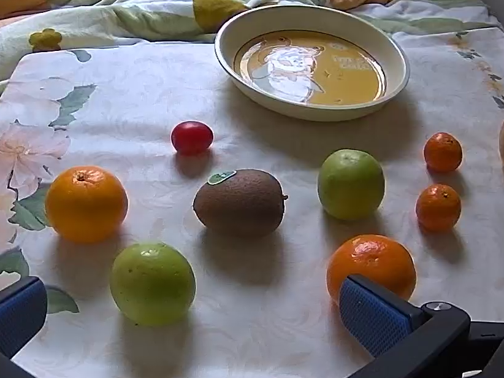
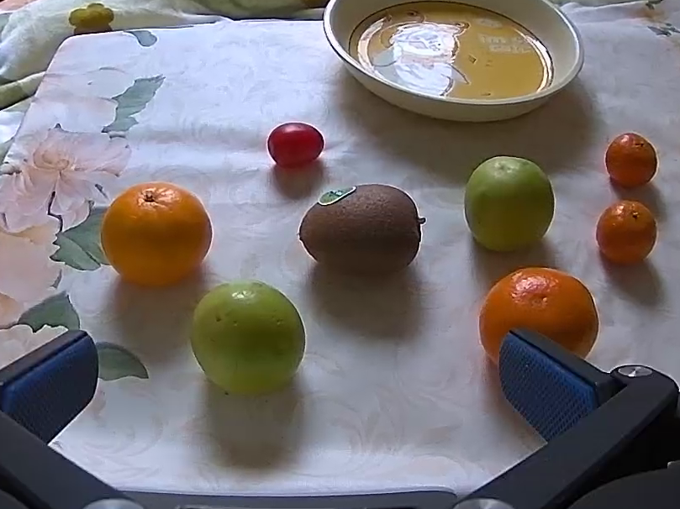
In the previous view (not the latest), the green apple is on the left.
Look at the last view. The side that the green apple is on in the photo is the right.
